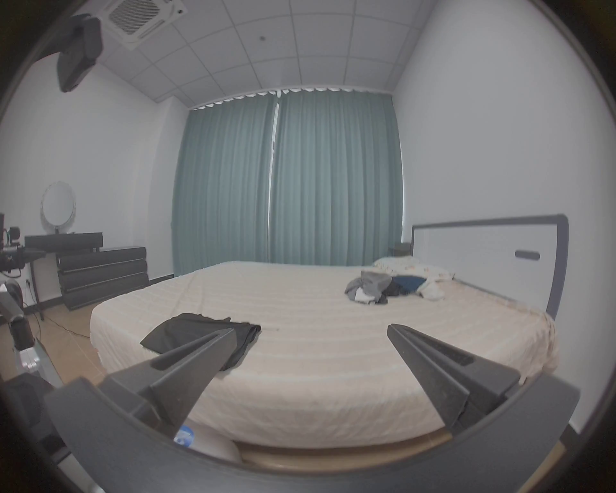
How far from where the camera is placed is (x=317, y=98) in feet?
6.17

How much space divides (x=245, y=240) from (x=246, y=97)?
2.25m

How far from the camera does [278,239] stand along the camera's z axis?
2.05m

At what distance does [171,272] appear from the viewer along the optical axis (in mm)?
2147

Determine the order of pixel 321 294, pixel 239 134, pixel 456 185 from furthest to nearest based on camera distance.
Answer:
pixel 239 134, pixel 456 185, pixel 321 294

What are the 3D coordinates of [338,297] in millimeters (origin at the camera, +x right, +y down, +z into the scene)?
(162, 260, 837)

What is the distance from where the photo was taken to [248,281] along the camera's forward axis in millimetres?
1041

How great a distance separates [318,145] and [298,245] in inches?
51.05

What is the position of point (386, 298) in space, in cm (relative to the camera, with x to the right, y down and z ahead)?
(41.2, 26.8, 79.9)

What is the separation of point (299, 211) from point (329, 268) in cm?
81.2

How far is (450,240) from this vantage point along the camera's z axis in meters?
1.03

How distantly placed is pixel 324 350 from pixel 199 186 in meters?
2.59

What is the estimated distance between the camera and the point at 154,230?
181.8cm

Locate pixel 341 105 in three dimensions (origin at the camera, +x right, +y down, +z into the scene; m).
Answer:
(0.475, -1.958, 1.865)

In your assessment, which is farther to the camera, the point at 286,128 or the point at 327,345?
the point at 286,128

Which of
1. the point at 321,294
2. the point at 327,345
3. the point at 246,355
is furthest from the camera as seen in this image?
the point at 321,294

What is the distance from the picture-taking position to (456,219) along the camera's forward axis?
1.00 metres

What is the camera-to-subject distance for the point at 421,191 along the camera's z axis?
4.836 feet

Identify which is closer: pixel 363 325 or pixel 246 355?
pixel 246 355

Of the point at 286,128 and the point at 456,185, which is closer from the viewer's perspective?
the point at 456,185

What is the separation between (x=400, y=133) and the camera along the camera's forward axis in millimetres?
1773

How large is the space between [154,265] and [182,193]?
3.721 feet

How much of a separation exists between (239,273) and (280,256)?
2.778ft
